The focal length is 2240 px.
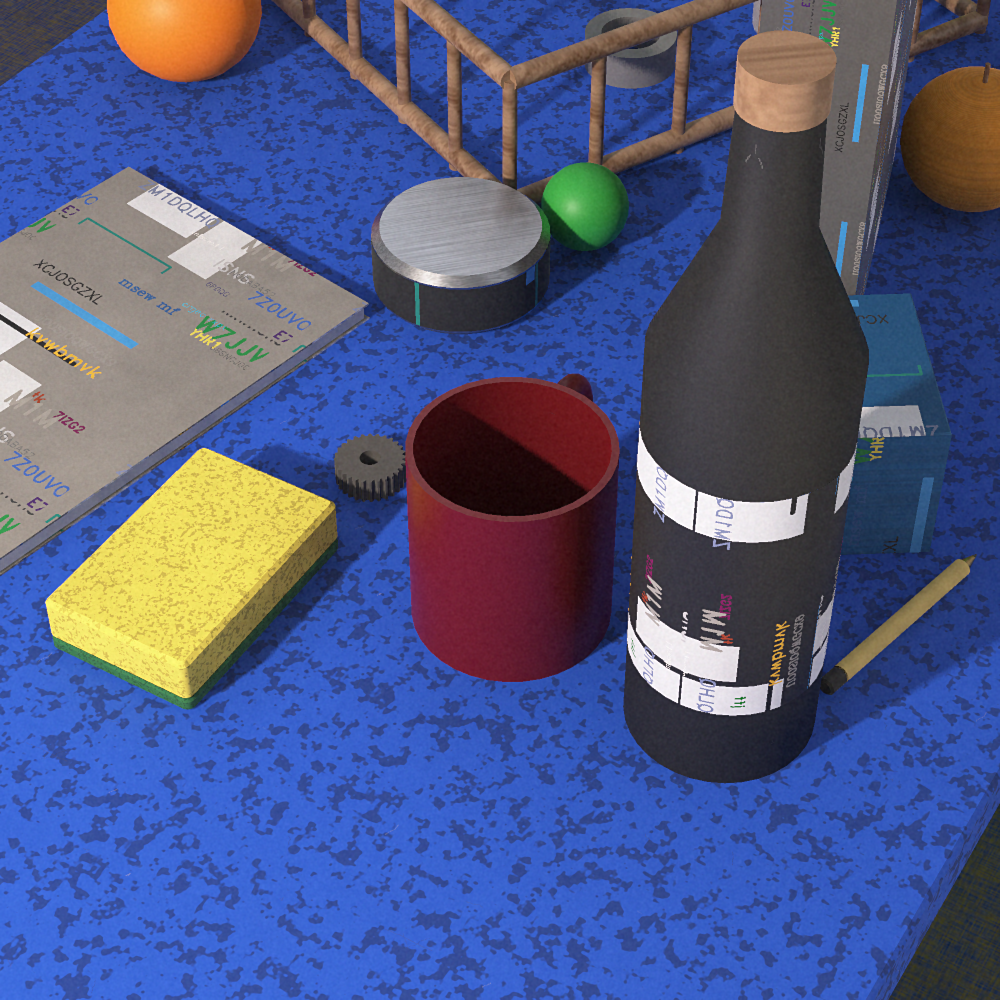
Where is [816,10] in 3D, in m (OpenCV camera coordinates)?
(0.125, -0.193, 0.884)

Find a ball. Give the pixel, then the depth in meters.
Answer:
(585,206), 1.070 meters

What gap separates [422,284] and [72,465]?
182mm

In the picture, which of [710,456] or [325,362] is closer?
[710,456]

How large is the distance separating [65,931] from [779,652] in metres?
0.278

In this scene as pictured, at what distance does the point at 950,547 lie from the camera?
0.953 m

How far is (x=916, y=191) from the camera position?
1.136 metres

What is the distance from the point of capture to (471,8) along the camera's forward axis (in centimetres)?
126.1

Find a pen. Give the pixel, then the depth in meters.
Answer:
(895, 625), 0.910 meters

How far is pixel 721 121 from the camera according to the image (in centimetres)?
116.2

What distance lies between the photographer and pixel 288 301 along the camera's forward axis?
1.057 meters

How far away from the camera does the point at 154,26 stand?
115.7 cm

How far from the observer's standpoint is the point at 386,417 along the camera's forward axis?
1.012 metres

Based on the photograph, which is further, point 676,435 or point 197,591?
point 197,591

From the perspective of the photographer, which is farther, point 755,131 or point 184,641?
point 184,641

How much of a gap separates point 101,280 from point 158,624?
0.247 m

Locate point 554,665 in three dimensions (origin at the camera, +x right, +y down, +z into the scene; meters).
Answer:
(0.022, 0.066, 0.896)

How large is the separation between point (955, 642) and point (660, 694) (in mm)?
145

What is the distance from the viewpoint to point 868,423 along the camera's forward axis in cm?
90.7
